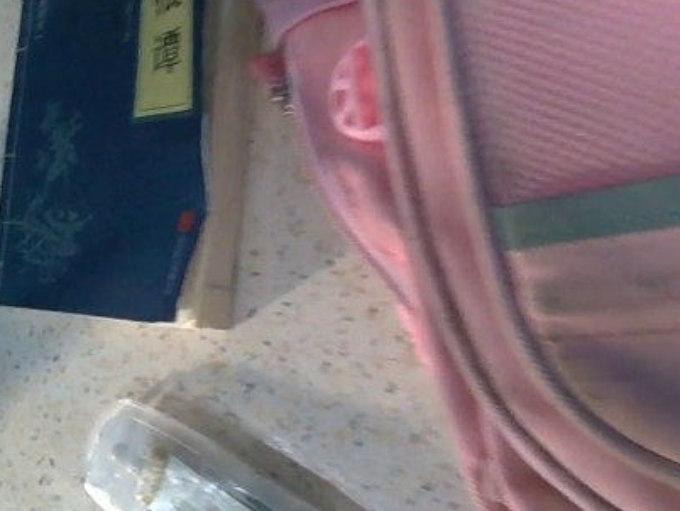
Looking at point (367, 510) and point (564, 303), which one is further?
point (367, 510)

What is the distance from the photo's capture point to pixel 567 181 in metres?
0.13

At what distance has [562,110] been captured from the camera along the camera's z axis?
5.21 inches

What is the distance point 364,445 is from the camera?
0.695 feet

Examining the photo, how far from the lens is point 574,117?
13.1cm

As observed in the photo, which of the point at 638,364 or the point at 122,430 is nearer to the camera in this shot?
the point at 638,364

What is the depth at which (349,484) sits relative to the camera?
21.2 cm

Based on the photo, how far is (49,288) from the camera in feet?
0.87

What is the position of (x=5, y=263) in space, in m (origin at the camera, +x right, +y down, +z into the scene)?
(-0.149, 0.003, 0.286)

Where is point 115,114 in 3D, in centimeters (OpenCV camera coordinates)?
(-8.9, -5.6, 26.1)

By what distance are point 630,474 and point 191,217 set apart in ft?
0.53

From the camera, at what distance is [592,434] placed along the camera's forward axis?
0.415 feet

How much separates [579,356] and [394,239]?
2.63 inches

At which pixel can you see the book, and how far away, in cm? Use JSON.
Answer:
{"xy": [98, 117], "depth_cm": 26.6}

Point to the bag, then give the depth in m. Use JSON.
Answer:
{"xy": [631, 151], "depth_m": 0.127}

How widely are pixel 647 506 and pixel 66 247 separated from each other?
22.6cm

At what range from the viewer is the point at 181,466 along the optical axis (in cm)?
22.0

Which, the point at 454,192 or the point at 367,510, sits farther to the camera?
the point at 367,510

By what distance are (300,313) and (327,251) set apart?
2.4 centimetres
